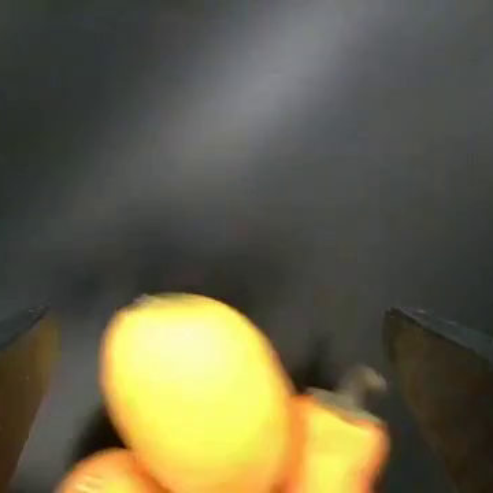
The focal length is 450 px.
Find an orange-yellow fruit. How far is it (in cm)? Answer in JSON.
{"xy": [196, 382], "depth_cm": 13.8}
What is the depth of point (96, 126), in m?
0.174
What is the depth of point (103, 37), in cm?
17.0
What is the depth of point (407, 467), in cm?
19.7
